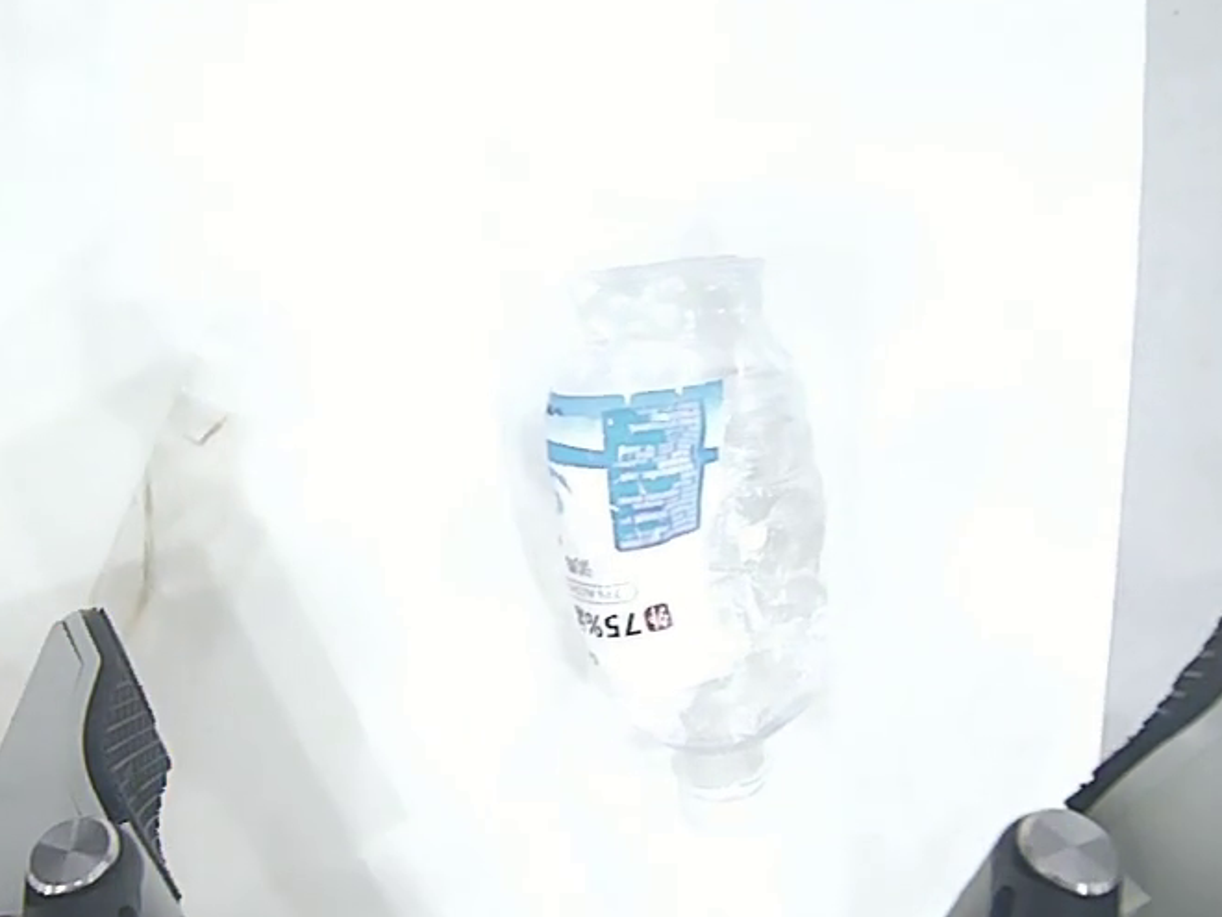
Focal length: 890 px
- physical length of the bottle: 17 cm
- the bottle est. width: 8 cm
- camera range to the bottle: 24 cm
